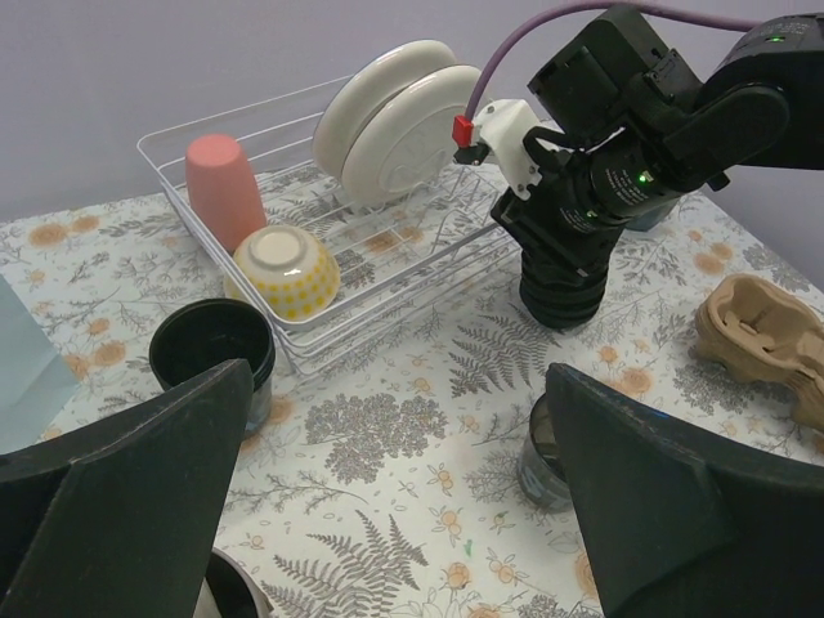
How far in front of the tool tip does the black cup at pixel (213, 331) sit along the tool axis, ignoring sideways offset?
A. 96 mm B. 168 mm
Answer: B. 168 mm
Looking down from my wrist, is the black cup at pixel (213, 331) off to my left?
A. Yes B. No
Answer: A. Yes
